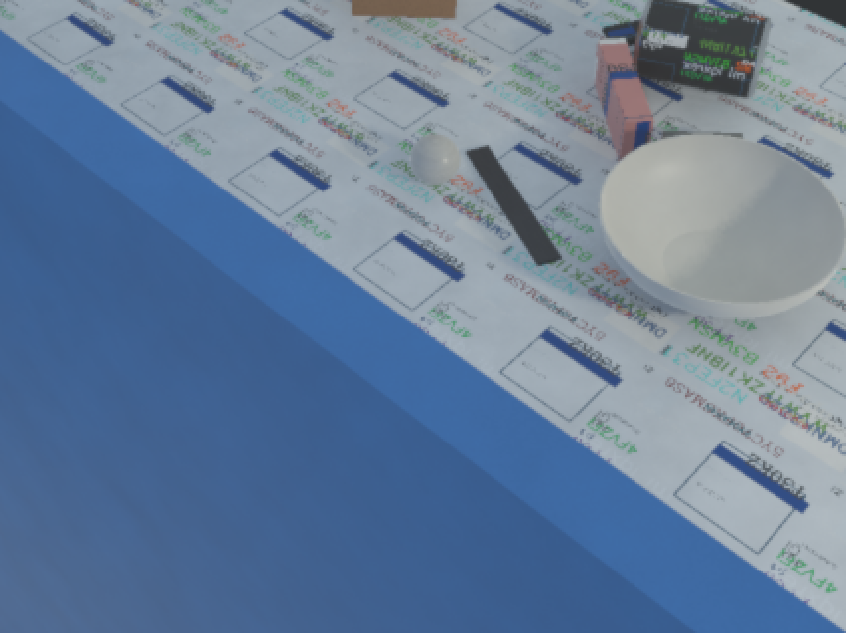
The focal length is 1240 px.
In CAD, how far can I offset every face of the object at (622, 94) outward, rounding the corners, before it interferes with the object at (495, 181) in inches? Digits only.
4

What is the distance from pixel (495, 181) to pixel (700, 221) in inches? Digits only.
7

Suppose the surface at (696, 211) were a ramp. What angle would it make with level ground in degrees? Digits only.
28

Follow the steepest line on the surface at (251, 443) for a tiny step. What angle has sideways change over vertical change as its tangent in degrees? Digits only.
0

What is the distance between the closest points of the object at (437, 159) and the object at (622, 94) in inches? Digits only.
5

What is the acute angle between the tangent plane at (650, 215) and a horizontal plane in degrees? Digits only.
32

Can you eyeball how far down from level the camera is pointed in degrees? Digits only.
49

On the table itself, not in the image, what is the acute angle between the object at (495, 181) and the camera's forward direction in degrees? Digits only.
22

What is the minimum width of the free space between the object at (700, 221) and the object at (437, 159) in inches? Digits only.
5

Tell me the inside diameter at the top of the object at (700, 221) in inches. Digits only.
7

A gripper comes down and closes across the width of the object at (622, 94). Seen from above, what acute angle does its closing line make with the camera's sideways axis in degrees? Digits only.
6

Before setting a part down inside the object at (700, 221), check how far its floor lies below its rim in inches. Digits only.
2

